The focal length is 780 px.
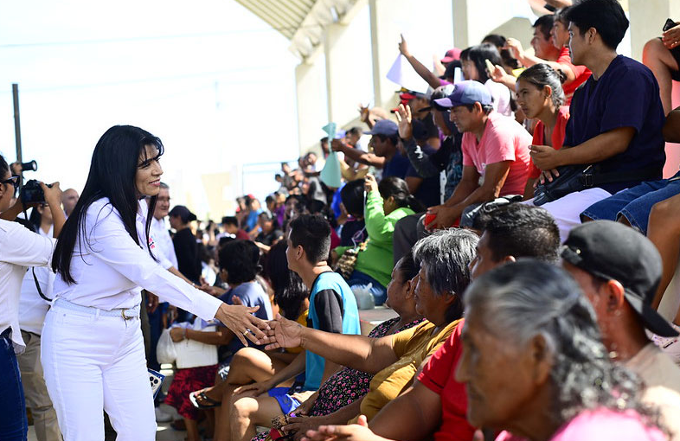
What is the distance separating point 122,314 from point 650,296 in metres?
2.42

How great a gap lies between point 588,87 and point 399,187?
268 centimetres

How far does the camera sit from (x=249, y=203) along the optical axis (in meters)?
15.5

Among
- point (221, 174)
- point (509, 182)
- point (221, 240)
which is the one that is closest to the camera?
point (509, 182)

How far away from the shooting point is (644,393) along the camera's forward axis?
1.72m

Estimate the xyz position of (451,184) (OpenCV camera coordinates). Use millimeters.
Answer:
(844, -273, 5910)

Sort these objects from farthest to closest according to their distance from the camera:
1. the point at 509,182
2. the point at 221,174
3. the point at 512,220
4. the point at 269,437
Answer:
the point at 221,174 → the point at 509,182 → the point at 269,437 → the point at 512,220

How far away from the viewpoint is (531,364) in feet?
5.00

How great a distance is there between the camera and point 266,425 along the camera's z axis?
14.2ft

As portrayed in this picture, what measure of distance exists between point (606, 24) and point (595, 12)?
0.26ft

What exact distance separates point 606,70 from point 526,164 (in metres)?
1.39

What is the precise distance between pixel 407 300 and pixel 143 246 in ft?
4.24

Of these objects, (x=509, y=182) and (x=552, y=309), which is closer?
(x=552, y=309)

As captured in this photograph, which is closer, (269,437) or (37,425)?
(269,437)

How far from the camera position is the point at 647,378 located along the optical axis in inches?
71.5

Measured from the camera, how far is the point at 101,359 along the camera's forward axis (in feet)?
11.4

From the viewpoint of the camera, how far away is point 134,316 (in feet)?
11.8

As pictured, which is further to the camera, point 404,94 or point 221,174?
point 221,174

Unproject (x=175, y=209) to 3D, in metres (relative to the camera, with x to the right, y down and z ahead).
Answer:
(-2.06, -0.14, 9.73)

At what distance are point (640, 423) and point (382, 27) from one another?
12.4 meters

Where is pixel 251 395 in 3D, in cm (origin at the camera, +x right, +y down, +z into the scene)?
(-51, 101, 448)

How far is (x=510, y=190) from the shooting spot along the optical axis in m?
5.28

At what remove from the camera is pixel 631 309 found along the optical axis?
187cm
